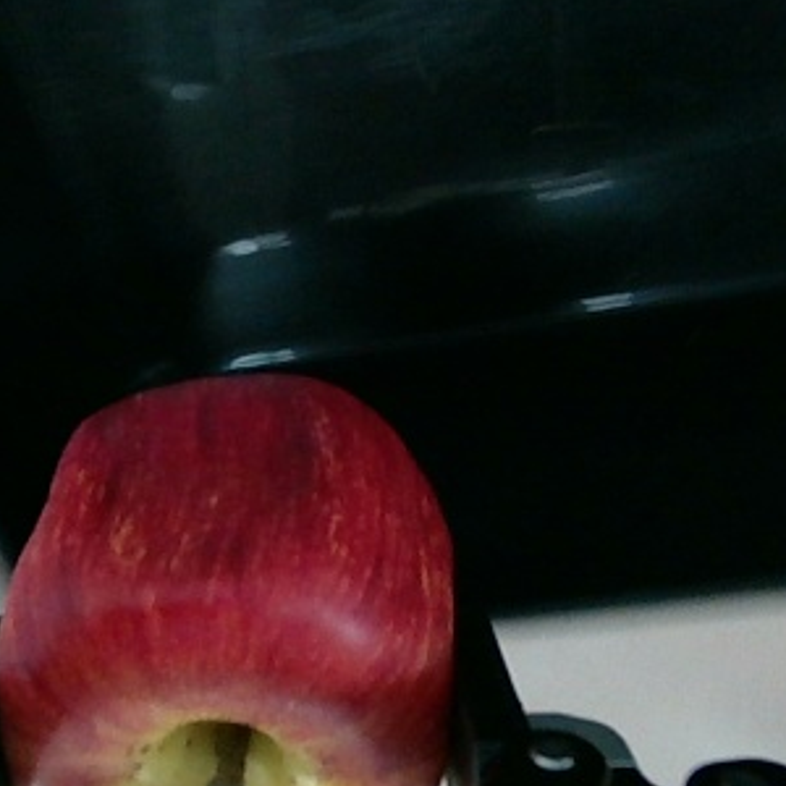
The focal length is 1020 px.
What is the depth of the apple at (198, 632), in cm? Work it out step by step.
Actual size ≈ 6.0 cm
Endpoints: (1, 632), (451, 632)
Size in pixels = 451 − 1 = 450 px
Distance = focal length × actual size / size in pixels = 1020 × 6.0 / 450 = 13.6 cm
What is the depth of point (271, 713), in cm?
12.6
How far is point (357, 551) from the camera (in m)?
0.134
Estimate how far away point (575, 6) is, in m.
0.247
